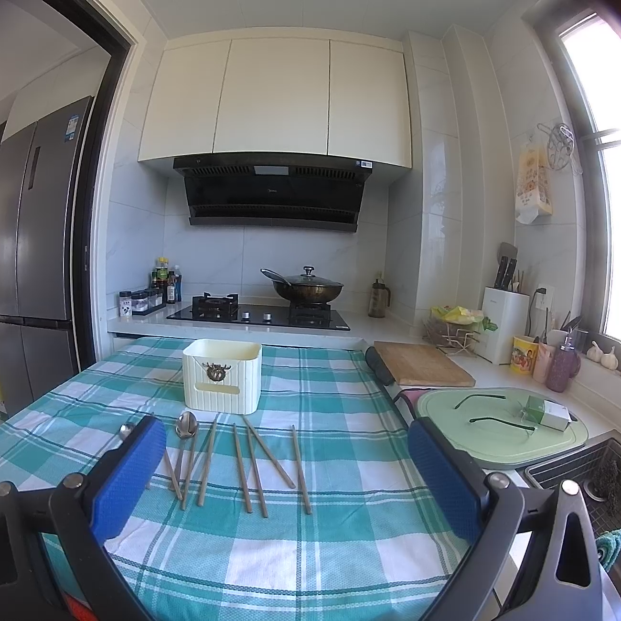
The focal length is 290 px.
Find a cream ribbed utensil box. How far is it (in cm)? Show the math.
Position in the image: (222, 371)
Opposite edges: (183, 373), (260, 379)
Size in pixels = sqrt((260 - 183)^2 + (379 - 373)^2) = 77 px
True size ≈ 16.2 cm
Depth = focal length * true size / size in pixels = 290 * 16.2 / 77 = 61.0 cm
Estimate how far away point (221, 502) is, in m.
0.355
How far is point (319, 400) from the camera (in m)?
0.685
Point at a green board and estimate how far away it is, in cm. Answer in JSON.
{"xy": [496, 445], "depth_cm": 35.7}
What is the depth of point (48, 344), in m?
1.047
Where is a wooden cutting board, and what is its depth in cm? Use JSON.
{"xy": [413, 365], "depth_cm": 71.6}
